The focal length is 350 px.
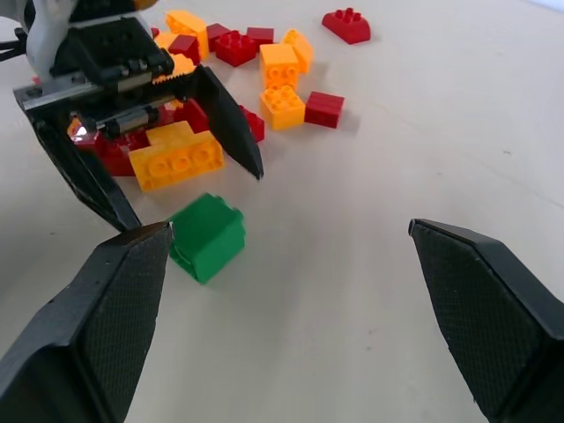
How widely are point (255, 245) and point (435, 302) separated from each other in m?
0.140

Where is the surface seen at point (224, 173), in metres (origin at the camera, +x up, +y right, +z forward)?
(0.028, -0.039, 0.260)

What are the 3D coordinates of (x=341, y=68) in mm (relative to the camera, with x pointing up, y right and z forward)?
(150, 68, 368)

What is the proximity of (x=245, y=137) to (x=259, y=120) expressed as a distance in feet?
0.285

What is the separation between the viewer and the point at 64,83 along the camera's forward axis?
0.159 meters

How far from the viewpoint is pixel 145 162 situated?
0.761 ft

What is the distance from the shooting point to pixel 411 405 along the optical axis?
157 millimetres

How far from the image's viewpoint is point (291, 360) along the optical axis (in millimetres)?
173

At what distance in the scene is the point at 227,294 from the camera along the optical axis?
196 millimetres

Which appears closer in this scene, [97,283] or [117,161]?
[97,283]

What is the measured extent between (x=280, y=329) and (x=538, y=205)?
7.96 inches

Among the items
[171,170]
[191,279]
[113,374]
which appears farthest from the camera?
[171,170]

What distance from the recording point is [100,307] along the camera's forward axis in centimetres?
6.0

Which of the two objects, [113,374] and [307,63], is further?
[307,63]

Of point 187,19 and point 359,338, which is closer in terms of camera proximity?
point 359,338

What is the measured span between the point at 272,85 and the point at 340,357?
0.242 metres

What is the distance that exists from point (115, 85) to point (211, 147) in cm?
9.2

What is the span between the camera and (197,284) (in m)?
0.200

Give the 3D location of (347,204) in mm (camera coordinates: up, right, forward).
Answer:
(4, 49, 242)

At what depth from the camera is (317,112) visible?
11.63 inches

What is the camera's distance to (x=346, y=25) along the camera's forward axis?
39.9 cm

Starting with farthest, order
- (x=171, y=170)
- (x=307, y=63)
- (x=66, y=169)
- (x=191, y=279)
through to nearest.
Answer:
(x=307, y=63) > (x=171, y=170) > (x=191, y=279) > (x=66, y=169)

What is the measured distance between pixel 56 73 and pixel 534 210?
0.302m
